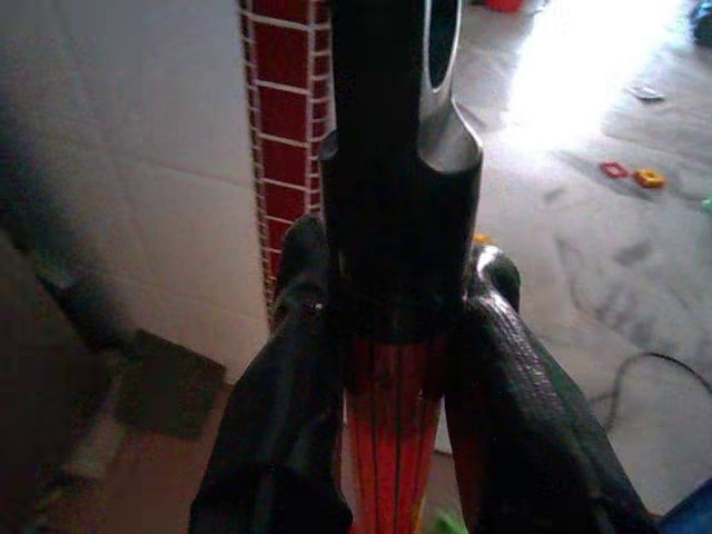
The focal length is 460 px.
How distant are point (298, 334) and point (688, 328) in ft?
4.132

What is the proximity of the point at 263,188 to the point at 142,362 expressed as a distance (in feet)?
1.727

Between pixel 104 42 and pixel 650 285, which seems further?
pixel 650 285

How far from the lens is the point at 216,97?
0.410 metres

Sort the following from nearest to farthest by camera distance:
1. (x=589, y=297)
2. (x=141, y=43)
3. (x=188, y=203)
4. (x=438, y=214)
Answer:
(x=438, y=214), (x=141, y=43), (x=188, y=203), (x=589, y=297)

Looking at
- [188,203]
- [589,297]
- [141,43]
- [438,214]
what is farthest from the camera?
[589,297]

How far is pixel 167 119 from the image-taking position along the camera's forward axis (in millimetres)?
447

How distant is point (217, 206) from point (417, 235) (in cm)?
48.7

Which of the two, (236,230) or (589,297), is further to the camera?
(589,297)

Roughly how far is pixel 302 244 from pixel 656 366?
1.121m

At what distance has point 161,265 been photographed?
0.639m

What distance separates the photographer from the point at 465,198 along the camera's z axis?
0.062 m

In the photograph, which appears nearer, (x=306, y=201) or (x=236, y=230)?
(x=306, y=201)

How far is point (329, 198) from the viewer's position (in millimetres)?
66

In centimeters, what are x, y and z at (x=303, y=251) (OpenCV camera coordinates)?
(-1.1, -0.2, 9.0)

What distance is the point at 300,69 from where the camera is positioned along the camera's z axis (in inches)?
14.26

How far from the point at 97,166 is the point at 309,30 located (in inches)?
13.22

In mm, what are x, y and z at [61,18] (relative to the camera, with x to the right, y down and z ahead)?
(-264, -218, 401)

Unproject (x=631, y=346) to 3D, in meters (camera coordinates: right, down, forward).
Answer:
(0.607, 0.184, 1.002)

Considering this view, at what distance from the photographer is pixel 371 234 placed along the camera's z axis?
0.210 feet

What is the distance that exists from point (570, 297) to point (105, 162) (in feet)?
3.269

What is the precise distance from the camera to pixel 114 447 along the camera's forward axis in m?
0.783

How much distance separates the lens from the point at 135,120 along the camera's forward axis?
0.462m
